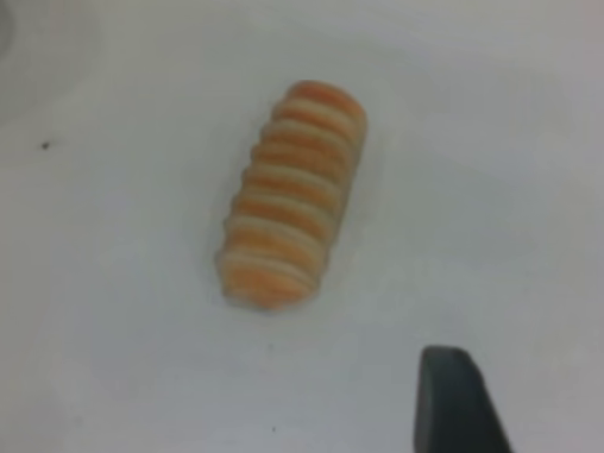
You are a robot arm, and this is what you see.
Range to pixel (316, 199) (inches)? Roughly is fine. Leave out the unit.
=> 16
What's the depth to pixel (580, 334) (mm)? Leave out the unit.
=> 427
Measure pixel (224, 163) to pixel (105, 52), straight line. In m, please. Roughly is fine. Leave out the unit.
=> 0.11
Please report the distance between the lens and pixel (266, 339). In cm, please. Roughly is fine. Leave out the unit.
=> 41
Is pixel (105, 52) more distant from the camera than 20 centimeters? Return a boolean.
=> true
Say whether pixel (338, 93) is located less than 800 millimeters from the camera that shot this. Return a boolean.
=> true
